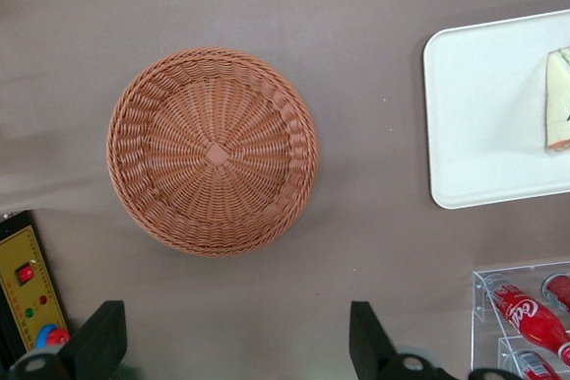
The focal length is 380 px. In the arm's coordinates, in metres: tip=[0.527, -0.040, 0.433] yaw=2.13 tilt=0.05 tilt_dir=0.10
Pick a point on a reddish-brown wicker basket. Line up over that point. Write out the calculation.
Reddish-brown wicker basket: at (213, 140)
Going straight down, the gripper lands at: (265, 162)
Gap right in the picture ≈ -0.078 m
Gap up in the picture ≈ 0.034 m
Picture right, in the arm's axes = (cos(yaw), sin(yaw)) = (cos(2.13), sin(2.13)) = (-0.531, 0.848)
Picture up, in the arm's axes = (-sin(yaw), cos(yaw)) = (-0.848, -0.531)
Move = gap right · picture right + gap up · picture up = -0.078 · (-0.531, 0.848) + 0.034 · (-0.848, -0.531) = (0.013, -0.084) m
Goal = tip + move = (0.527, -0.040) + (0.013, -0.084) = (0.540, -0.124) m
Distance to move = √(0.013² + (-0.084)²) = 0.085 m
Already lined up (within 0.02 m)? 0.085 ≥ 0.02, so no
